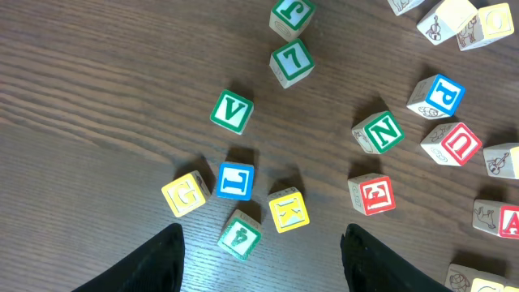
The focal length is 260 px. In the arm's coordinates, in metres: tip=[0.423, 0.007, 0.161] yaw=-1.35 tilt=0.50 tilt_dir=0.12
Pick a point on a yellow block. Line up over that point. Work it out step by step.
Yellow block: at (287, 206)
Spot straight below the gripper: (251, 191)
Gap right in the image ≈ 0.032 m
Gap up in the image ≈ -0.013 m
Image right, in the arm's axes = (cos(yaw), sin(yaw)) = (cos(-1.35), sin(-1.35)) = (0.219, -0.976)
Image up, in the arm's axes = (-sin(yaw), cos(yaw)) = (0.976, 0.219)
Move = gap right * image right + gap up * image up = 0.032 * (0.219, -0.976) + (-0.013) * (0.976, 0.219) = (-0.006, -0.034) m
Goal = tip + move = (0.423, 0.007) + (-0.006, -0.034) = (0.417, -0.027) m
Distance to move = sqrt((-0.006)^2 + (-0.034)^2) = 0.035 m
Already lined up (within 0.02 m)? 0.035 >= 0.02, so no
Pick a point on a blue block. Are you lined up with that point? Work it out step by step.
Blue block: at (237, 173)
Spot straight below the gripper: (251, 191)
Gap right in the image ≈ -0.013 m
Gap up in the image ≈ 0.015 m
Image right, in the arm's axes = (cos(yaw), sin(yaw)) = (cos(-1.35), sin(-1.35)) = (0.219, -0.976)
Image up, in the arm's axes = (-sin(yaw), cos(yaw)) = (0.976, 0.219)
Move = gap right * image right + gap up * image up = -0.013 * (0.219, -0.976) + 0.015 * (0.976, 0.219) = (0.012, 0.016) m
Goal = tip + move = (0.423, 0.007) + (0.012, 0.016) = (0.435, 0.023) m
Distance to move = sqrt(0.012^2 + 0.016^2) = 0.02000 m
Lined up (within 0.02 m)? 0.02000 >= 0.02, so no
